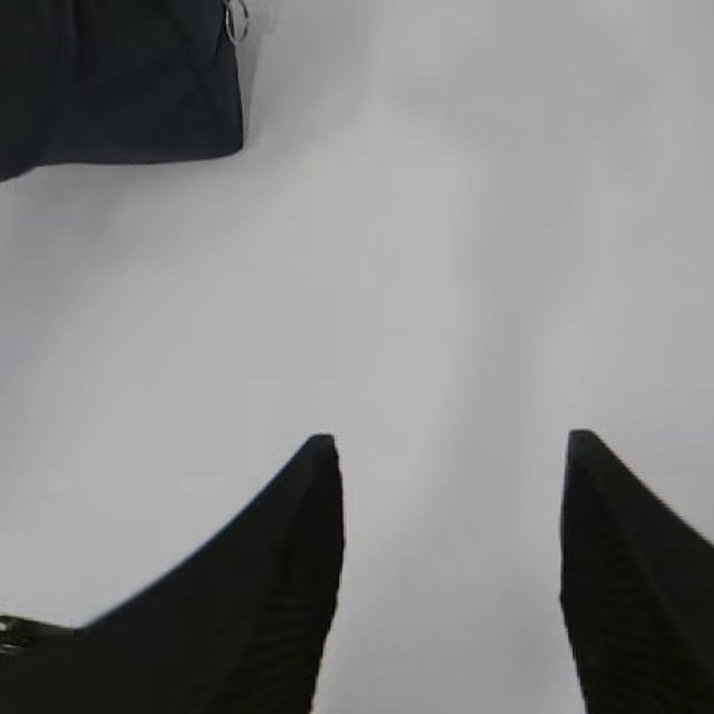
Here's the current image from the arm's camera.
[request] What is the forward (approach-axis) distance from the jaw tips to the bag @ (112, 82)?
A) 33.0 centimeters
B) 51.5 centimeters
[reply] A
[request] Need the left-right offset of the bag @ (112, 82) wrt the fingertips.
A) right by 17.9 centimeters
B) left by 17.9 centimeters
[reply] B
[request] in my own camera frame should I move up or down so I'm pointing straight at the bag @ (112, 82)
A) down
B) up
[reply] B
